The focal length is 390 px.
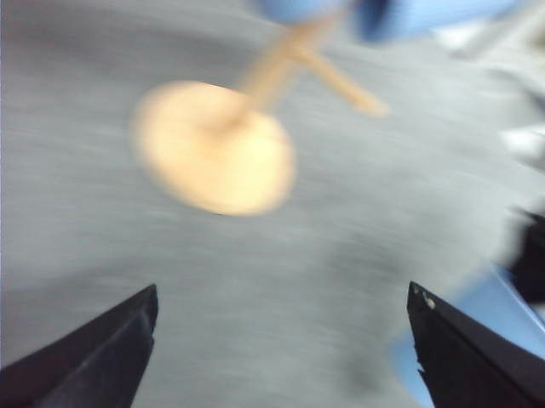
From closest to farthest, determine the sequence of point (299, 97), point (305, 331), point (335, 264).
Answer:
point (305, 331)
point (335, 264)
point (299, 97)

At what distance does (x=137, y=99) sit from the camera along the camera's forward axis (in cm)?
36.9

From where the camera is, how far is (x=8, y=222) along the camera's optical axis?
10.32 inches

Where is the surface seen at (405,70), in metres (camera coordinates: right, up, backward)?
(0.232, 0.253, -0.738)

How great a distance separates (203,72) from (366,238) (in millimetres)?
267

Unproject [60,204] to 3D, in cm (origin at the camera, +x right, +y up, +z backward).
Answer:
(-16.4, -0.1, -28.6)

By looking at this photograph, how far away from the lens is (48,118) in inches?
12.35

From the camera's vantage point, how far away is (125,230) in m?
0.303

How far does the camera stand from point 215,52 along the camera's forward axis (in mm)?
468

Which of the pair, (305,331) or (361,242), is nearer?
(305,331)

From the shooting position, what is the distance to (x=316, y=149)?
48.3 cm

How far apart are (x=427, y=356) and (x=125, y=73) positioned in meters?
0.371

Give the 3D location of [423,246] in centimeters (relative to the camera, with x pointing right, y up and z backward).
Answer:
(18.2, -5.5, -50.4)

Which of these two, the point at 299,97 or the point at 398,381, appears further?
the point at 299,97

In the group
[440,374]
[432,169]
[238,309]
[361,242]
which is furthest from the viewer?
[432,169]

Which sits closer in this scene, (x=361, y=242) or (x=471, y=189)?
(x=361, y=242)

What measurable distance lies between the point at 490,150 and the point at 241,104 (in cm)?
63.0

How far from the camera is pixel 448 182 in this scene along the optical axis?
62.1cm

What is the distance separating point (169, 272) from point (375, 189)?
11.82 inches

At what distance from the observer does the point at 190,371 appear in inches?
10.96

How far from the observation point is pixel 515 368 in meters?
0.079

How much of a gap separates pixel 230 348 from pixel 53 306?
0.127 metres
